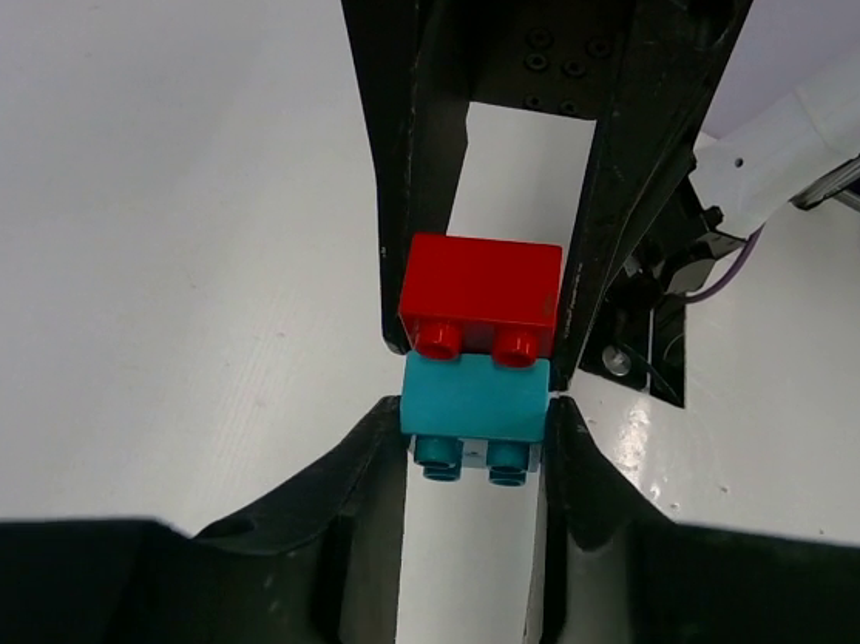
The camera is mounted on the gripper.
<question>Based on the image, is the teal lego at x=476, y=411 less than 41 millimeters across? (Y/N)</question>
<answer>Y.</answer>
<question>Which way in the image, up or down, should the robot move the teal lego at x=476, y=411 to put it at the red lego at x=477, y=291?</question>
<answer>up</answer>
